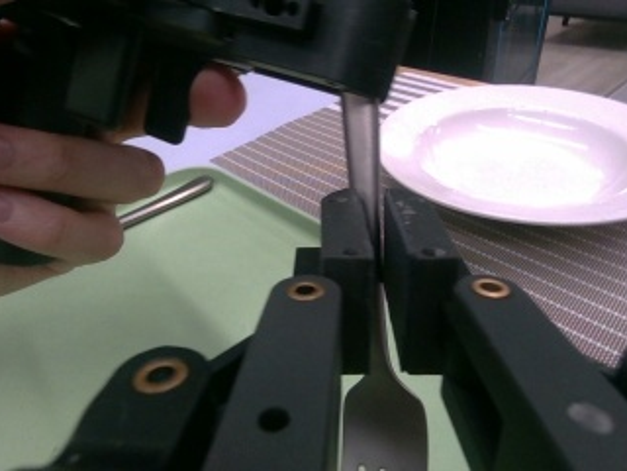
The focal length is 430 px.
Q1. What depth does the camera see the tines @ (385, 432) at (mm)? No need to be exact. Write numbers in words.
A1. One hundred millimetres

Q2. Which is farther from the spot the photo was taken from, the spot at (459, 189) or the spot at (463, 24)?
A2. The spot at (463, 24)

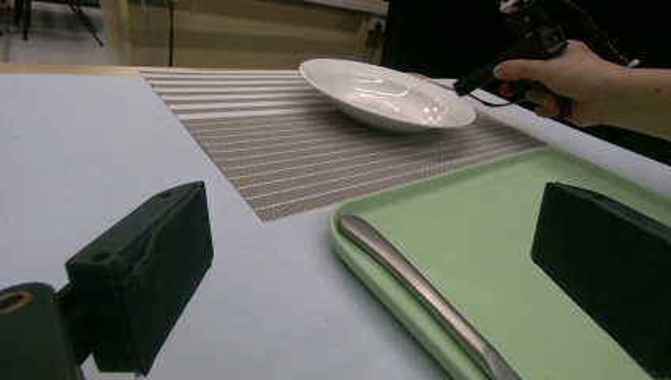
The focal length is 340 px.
Q3. What depth does the camera see the green tray @ (491, 230) at (mm)? No need to be exact. Write numbers in words.
A3. Two hundred fifty-six millimetres

Q4. Which is farther from the spot the photo was taken from, the white deep plate @ (388, 95) or the spot at (318, 344)?
A4. The white deep plate @ (388, 95)

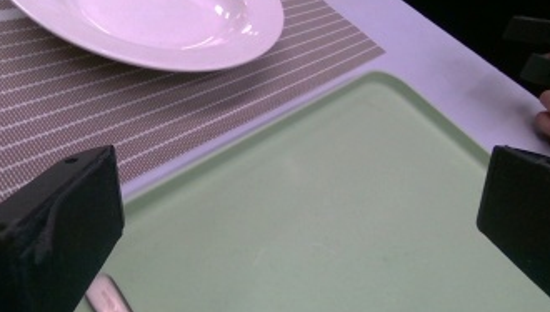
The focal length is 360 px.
Q5. What depth does the camera see the spot at (545, 251) at (mm)? No need to be exact. Write numbers in words.
A5. Seventy-nine millimetres

Q6. Which is farther from the spot the photo was taken from, the plate @ (150, 2) or the spot at (72, 132)?
A6. The plate @ (150, 2)

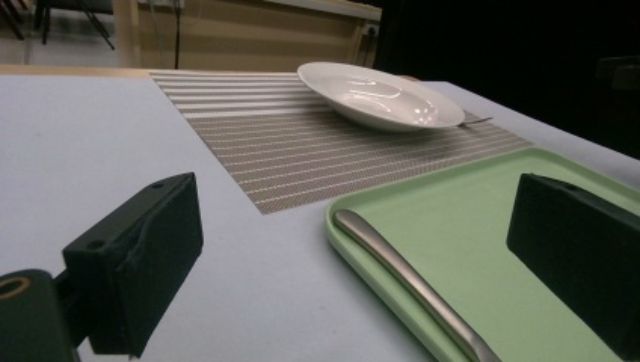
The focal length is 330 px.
Q7. What depth does the camera see the green tray @ (468, 204) at (mm)? No need to be exact. Write numbers in words.
A7. Two hundred eighty millimetres

Q8. Which is farther from the spot the photo was taken from, the spot at (403, 251) or the knife @ (406, 284)?
A8. The spot at (403, 251)

